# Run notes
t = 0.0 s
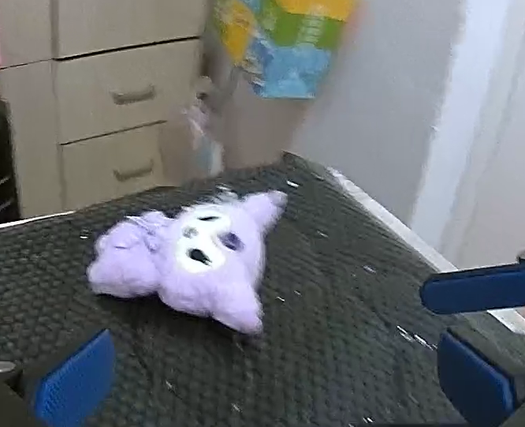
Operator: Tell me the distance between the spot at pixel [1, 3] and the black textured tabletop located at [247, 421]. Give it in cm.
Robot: 92.9
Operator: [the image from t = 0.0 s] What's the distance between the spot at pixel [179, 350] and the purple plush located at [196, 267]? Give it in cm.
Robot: 4.6
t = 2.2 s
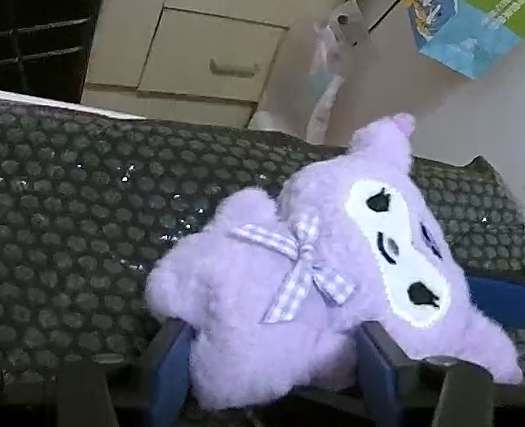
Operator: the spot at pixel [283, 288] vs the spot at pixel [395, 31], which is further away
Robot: spot at pixel [395, 31]
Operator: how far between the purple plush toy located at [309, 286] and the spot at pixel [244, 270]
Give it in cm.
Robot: 1.8
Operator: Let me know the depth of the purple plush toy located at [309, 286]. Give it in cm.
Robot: 15.3
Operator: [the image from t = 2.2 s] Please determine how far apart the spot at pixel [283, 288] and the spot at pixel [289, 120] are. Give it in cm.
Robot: 98.1
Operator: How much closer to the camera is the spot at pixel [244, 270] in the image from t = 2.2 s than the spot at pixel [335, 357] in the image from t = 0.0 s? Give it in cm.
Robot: 16.2
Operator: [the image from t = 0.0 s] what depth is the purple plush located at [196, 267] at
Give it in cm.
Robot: 31.3
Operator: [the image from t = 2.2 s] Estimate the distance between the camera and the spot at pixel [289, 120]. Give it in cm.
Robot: 111.2
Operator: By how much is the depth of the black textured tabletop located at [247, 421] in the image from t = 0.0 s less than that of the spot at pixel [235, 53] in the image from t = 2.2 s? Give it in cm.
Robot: 82.5
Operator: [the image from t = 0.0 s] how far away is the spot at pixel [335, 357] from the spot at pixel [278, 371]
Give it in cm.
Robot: 3.3
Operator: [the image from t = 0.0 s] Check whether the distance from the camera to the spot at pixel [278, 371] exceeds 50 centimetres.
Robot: No
